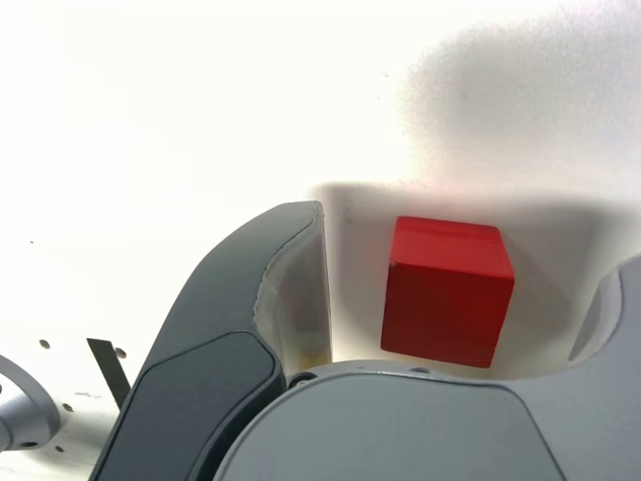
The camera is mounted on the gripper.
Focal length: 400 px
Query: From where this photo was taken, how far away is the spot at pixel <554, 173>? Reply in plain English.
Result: The camera is separated from the spot at pixel <554, 173> by 14.4 cm.
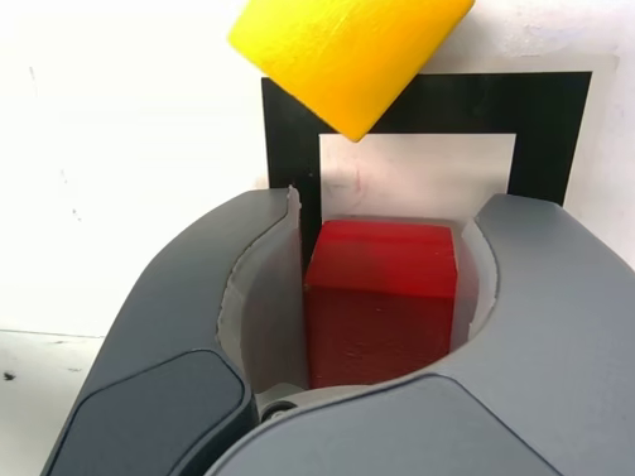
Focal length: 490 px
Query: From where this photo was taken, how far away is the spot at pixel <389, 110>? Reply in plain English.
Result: The camera is separated from the spot at pixel <389, 110> by 15.5 cm.
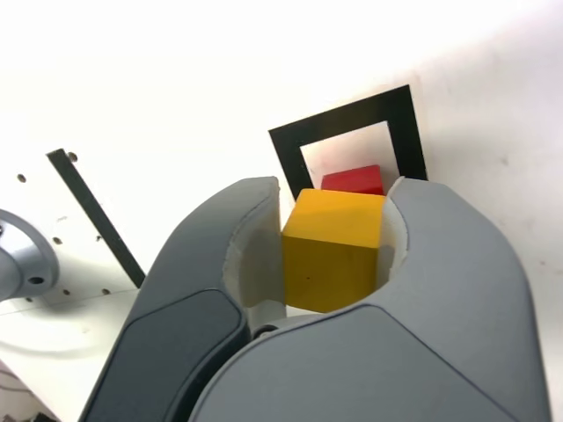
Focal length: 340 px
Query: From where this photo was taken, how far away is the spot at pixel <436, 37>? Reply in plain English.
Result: The camera is separated from the spot at pixel <436, 37> by 20.0 cm.
